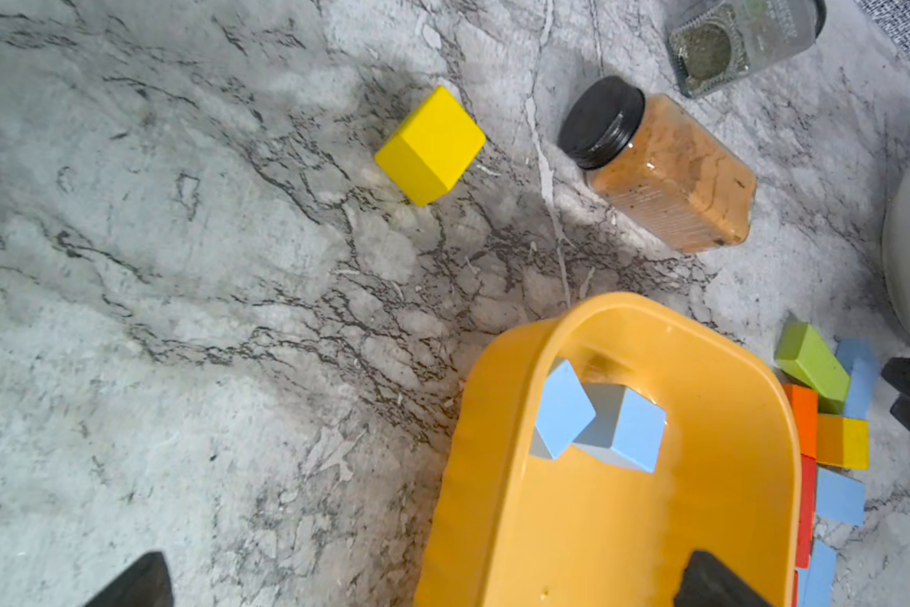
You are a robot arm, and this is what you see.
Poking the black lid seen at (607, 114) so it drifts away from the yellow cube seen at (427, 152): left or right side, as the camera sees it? left
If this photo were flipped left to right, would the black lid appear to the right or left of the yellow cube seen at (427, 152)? left
